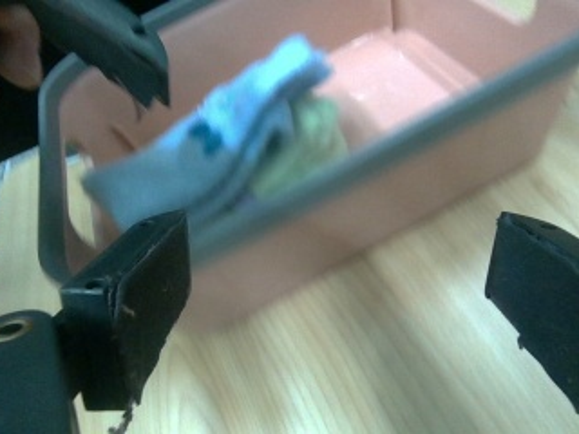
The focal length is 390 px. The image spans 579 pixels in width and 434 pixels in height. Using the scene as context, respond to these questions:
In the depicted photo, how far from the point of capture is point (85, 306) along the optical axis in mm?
62

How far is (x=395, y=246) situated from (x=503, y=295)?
131 mm

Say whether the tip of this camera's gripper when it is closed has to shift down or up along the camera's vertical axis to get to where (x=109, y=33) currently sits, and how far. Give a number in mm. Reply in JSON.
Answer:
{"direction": "up", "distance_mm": 53}

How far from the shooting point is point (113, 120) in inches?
11.30

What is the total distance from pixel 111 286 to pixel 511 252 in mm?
80

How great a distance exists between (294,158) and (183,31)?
138 millimetres

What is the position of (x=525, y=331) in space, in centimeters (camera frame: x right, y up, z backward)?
(5.0, -2.4, -8.1)

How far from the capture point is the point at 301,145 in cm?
20.5

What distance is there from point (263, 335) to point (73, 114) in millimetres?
186

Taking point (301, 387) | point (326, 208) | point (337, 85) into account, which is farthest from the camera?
point (337, 85)

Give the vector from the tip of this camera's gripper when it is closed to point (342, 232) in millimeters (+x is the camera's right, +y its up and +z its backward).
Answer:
(14, -1, -79)

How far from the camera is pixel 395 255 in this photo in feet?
0.710

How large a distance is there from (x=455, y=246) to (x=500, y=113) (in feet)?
0.240

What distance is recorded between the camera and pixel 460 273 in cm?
20.1

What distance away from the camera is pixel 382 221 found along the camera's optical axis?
200 millimetres

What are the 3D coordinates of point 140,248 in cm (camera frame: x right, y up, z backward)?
(-2.8, -0.6, -7.6)

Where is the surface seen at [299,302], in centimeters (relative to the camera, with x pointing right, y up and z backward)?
(0.6, -4.8, -21.8)

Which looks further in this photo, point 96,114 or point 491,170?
point 96,114

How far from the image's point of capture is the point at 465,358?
0.179 metres

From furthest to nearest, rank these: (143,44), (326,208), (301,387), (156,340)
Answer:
1. (301,387)
2. (326,208)
3. (143,44)
4. (156,340)

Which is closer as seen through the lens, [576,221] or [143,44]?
[143,44]

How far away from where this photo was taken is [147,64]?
0.344 feet

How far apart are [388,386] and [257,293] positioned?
0.077m

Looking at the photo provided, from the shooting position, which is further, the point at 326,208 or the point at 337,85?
the point at 337,85

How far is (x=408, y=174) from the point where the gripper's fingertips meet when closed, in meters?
0.080

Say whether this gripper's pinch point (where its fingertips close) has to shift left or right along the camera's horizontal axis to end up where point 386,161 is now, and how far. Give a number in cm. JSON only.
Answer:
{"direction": "right", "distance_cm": 2.6}

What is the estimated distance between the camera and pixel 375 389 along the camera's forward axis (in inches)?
7.19
